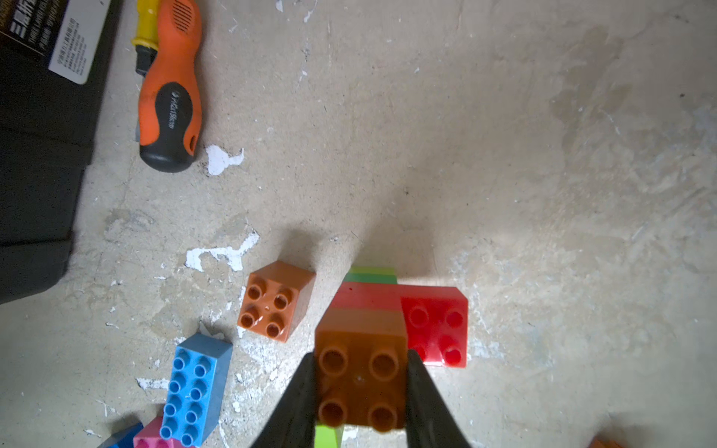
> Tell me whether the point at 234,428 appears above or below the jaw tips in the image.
below
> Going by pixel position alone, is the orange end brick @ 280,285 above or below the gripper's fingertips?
above
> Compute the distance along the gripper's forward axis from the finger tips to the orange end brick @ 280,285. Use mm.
54 millimetres
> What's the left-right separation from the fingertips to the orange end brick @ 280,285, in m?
0.05 metres to the left
